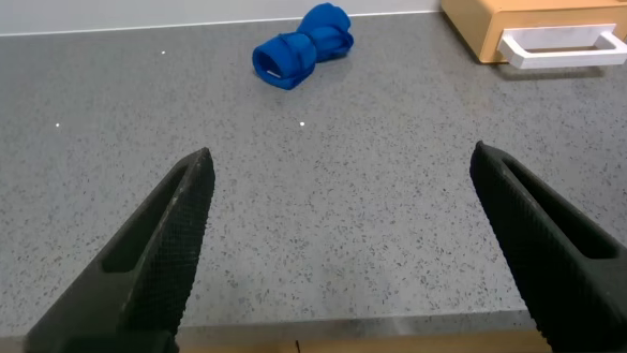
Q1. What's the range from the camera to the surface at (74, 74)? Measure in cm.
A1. about 53.1 centimeters

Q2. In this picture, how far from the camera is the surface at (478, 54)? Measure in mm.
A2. about 494 millimeters

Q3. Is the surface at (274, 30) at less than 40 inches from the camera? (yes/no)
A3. yes

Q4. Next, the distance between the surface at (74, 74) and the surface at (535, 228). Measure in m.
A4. about 0.640 meters

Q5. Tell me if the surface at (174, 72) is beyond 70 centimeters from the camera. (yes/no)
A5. no

